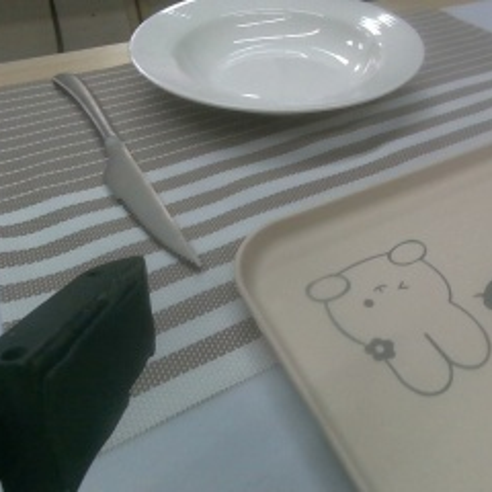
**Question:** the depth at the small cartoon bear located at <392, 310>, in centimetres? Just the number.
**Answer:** 20.0

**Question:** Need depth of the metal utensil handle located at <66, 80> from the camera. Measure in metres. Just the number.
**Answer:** 0.326

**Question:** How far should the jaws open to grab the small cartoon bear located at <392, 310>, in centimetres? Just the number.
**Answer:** 7.0

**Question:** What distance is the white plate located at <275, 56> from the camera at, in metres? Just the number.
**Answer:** 0.360

